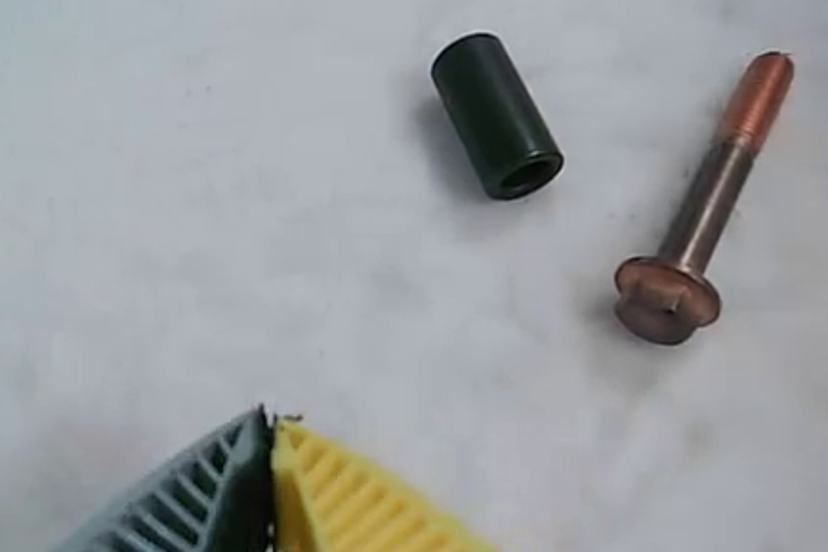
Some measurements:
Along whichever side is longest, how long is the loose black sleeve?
close to 3.8 centimeters
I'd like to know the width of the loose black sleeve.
Just about 1.8 centimeters.
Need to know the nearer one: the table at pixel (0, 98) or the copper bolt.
It looks like the copper bolt is nearer.
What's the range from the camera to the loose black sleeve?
18.7 centimeters.
